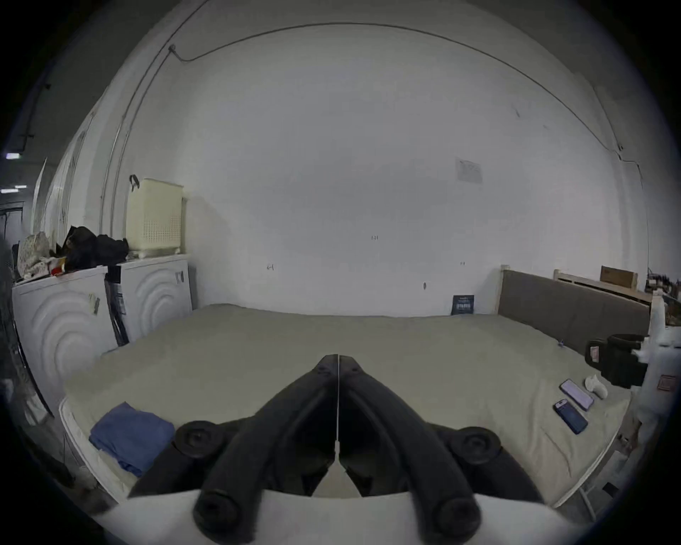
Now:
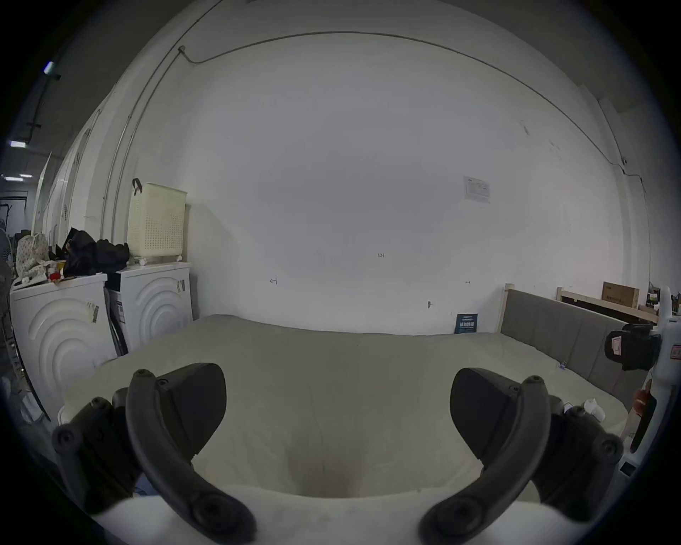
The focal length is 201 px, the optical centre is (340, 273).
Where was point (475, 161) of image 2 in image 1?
[466, 146]
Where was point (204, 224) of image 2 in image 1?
[201, 216]
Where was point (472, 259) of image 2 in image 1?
[467, 241]
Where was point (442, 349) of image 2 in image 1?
[439, 329]
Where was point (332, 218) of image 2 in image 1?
[326, 203]
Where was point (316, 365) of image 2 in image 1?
[313, 345]
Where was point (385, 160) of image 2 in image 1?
[376, 146]
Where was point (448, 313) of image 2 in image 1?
[445, 294]
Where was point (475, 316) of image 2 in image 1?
[471, 297]
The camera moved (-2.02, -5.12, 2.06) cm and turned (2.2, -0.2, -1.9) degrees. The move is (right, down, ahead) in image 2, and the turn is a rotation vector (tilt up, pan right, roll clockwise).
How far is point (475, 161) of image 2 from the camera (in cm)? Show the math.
Same point in image 1: (466, 146)
Lens distortion: too large to triangulate
Estimated depth ≈ 107.4 cm
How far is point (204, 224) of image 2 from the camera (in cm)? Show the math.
Same point in image 1: (201, 216)
Lens distortion: too large to triangulate
Estimated depth ≈ 118.3 cm
